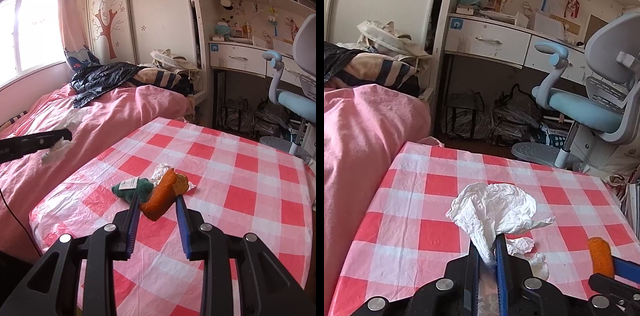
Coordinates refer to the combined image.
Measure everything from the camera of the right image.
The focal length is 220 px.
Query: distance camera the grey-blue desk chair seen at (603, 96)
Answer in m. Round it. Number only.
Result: 0.71
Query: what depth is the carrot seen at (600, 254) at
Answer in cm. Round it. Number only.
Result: 17
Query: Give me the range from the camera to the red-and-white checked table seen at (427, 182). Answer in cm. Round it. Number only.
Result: 38
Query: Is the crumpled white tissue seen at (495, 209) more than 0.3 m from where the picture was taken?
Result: No
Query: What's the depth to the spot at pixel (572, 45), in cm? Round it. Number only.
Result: 103
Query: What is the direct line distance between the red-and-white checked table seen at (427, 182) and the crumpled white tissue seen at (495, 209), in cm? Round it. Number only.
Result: 27
